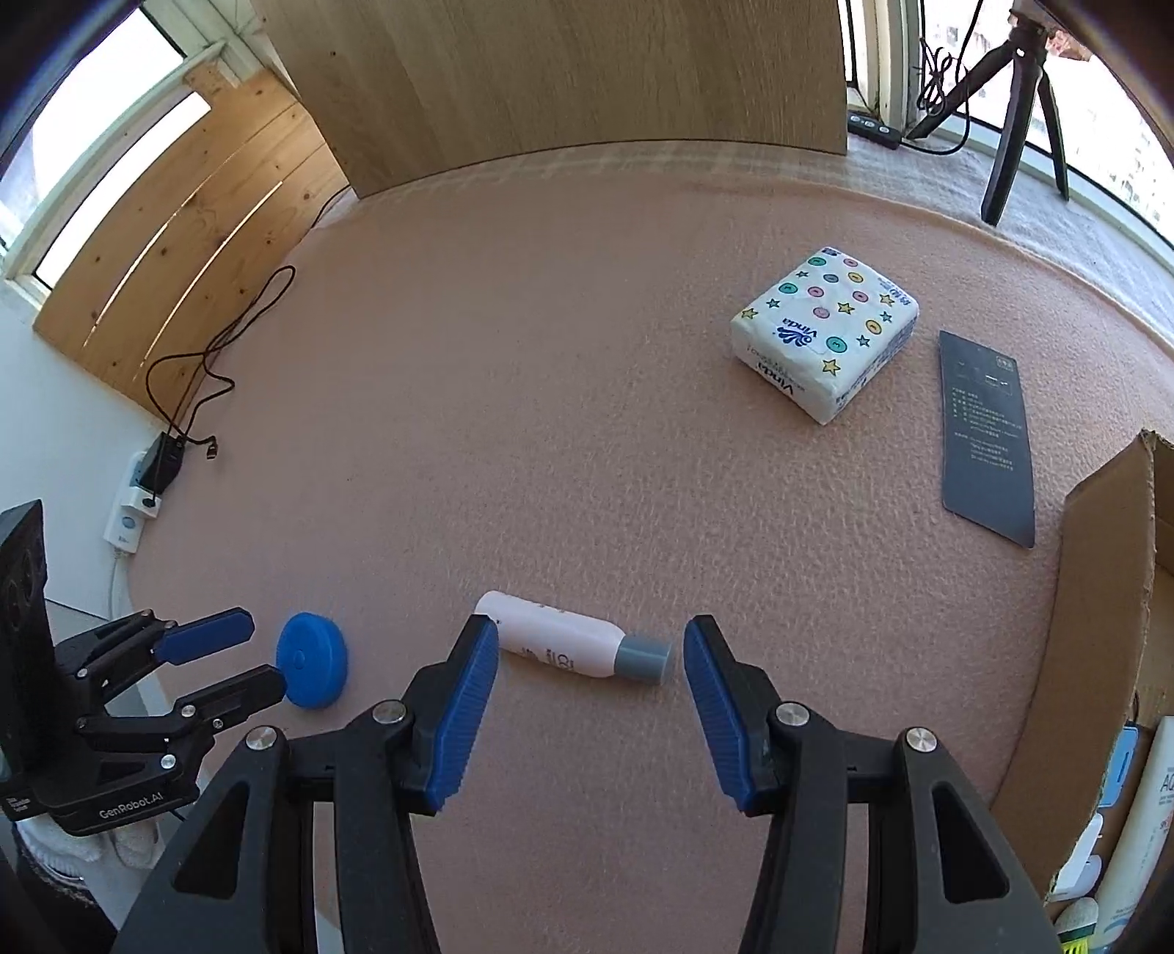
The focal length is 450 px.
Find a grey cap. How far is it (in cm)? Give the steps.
Pixel: (642, 660)
Endpoints: (616, 652), (666, 664)
Size in pixels = sqrt((666 - 616)**2 + (664 - 652)**2) = 51 px
Real size ~ 1.7 cm
Distance from the camera = focal length * real size / size in pixels = 450 * 1.7 / 51 = 15.0 cm
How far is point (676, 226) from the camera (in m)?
0.23
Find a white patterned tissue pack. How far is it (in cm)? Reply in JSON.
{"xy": [826, 331], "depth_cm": 14.8}
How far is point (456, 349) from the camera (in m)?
0.24
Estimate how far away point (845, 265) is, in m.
0.16
